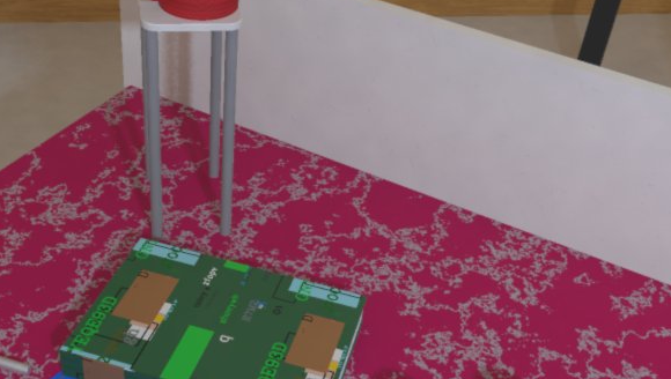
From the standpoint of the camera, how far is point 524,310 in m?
0.940

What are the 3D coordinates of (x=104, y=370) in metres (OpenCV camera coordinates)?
(-0.209, 0.164, 0.783)

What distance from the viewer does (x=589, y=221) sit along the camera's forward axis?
3.299ft

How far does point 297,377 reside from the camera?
0.786 metres

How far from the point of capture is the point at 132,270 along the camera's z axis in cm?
87.6

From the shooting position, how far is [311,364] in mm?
800

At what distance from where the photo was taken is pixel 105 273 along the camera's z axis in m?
0.921

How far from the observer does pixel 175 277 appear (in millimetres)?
874

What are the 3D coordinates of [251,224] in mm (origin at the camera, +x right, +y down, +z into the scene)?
(-98, 41, 1010)

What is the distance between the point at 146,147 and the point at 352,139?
257 mm

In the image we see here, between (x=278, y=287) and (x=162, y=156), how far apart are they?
1.016ft

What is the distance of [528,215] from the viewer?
40.94 inches

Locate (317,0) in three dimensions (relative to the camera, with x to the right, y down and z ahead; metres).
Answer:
(-0.021, -0.223, 1.022)

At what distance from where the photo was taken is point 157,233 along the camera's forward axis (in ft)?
3.167
